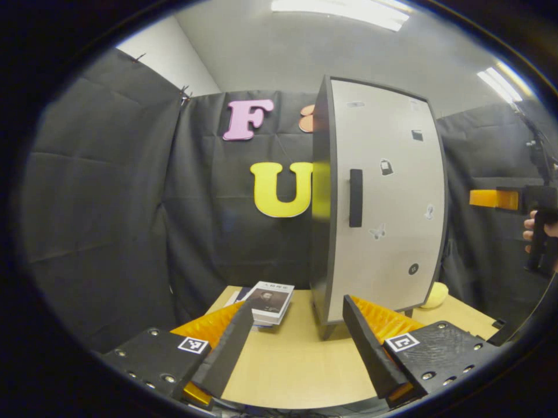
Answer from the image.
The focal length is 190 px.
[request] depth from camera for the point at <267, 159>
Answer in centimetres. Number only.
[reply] 97.6
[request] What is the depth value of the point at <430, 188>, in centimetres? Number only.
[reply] 41.9
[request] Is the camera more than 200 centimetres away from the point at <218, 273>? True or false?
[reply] False
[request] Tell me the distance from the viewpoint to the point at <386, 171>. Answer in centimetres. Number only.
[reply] 43.0
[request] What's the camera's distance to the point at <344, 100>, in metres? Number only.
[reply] 0.428
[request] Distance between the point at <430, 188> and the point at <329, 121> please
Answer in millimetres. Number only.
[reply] 378
